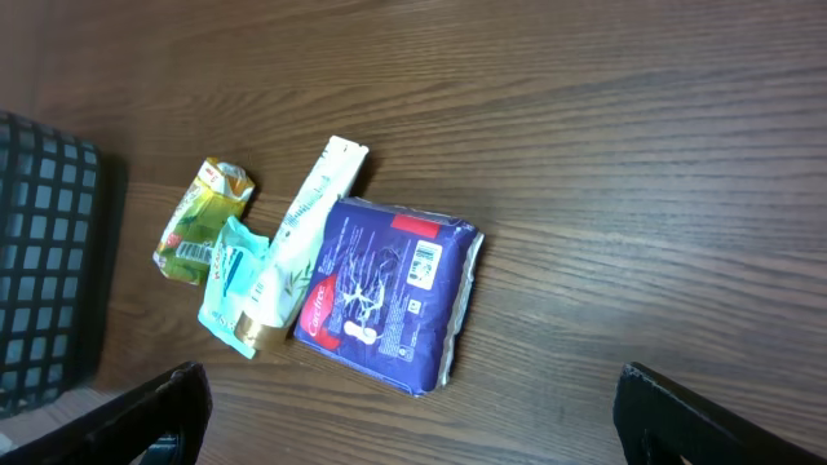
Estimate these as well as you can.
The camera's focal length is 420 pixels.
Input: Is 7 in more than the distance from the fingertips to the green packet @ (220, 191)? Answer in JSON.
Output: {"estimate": false}
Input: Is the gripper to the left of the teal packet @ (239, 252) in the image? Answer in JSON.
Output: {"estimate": false}
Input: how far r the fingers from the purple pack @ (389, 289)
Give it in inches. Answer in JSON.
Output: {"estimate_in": 8.4}
